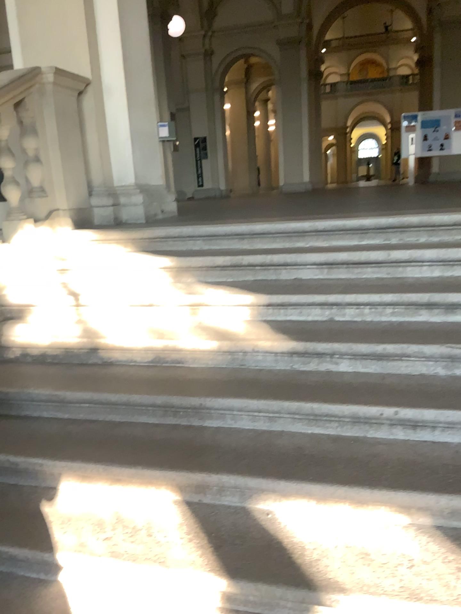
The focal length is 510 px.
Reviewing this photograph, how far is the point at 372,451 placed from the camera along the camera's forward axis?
1.83 metres

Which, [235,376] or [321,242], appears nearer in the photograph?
[235,376]

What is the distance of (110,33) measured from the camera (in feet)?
12.3

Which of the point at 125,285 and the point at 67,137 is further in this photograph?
the point at 67,137

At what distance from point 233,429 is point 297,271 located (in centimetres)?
102

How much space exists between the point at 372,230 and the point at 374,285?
445 millimetres

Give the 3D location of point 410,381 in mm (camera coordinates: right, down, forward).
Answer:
(717, 322, 2031)

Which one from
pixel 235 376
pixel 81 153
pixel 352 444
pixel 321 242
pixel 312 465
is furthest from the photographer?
pixel 81 153

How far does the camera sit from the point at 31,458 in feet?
6.52

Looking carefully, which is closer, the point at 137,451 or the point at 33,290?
the point at 137,451

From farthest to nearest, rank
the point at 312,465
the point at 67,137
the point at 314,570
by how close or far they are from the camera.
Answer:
the point at 67,137 → the point at 312,465 → the point at 314,570

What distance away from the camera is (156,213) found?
4.03 m

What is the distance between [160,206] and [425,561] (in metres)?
3.19

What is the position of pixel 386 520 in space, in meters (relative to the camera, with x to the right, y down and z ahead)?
(0.50, 0.70, 1.64)

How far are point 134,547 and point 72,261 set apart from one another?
193 cm

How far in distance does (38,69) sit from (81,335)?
5.89 ft

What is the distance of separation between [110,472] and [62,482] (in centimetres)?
21

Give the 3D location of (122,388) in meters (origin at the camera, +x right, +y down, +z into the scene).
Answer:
(-0.47, 0.39, 2.24)

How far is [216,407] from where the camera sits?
2.07m

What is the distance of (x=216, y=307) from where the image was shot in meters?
2.57

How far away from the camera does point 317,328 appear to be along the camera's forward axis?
7.61 feet

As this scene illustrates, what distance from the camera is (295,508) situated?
173 cm

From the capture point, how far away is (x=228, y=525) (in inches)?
66.3
